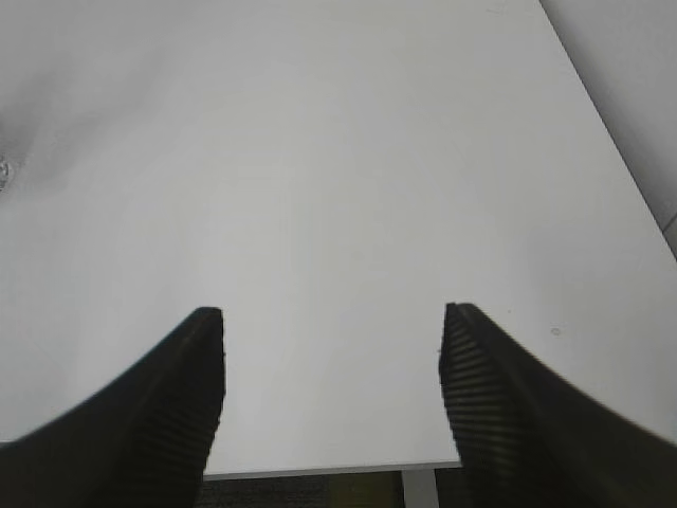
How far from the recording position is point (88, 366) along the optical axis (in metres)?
0.357

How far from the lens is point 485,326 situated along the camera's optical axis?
0.342ft

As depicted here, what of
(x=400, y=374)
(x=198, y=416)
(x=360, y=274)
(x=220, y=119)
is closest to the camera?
(x=198, y=416)

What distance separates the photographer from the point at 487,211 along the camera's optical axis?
44.3 cm

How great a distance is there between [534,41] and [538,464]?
0.613 metres

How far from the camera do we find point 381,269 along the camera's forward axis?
40.9cm

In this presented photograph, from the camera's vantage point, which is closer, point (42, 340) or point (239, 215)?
point (42, 340)

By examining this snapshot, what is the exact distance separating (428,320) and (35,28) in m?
0.526

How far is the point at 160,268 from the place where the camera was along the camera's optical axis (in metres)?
0.404

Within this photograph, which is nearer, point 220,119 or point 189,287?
point 189,287

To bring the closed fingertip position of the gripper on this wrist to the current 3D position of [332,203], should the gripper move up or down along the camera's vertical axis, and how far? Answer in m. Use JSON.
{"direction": "up", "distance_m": 0.052}

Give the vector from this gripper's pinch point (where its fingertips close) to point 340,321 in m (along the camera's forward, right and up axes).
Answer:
(0.261, 0.000, -0.039)

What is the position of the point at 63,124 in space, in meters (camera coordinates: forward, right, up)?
(0.490, -0.259, 0.103)

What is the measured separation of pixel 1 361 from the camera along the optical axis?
14.00 inches

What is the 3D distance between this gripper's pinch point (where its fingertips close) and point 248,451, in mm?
242

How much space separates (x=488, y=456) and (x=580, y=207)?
0.399 m

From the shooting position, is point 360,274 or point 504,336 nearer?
point 504,336

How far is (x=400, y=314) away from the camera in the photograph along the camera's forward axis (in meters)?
0.386

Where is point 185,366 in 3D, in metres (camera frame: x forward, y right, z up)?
(0.091, -0.027, -0.023)

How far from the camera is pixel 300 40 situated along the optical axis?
585 mm

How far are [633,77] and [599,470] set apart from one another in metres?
0.527

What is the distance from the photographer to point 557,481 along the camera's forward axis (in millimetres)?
65

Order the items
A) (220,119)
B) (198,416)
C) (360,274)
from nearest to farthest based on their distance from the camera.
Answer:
(198,416) → (360,274) → (220,119)

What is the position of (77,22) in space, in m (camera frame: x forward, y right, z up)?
(0.580, -0.292, 0.234)

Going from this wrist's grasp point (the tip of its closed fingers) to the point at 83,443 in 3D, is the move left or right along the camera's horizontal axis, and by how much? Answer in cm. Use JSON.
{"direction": "left", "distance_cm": 3.3}

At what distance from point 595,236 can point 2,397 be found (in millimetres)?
449

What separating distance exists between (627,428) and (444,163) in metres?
0.419
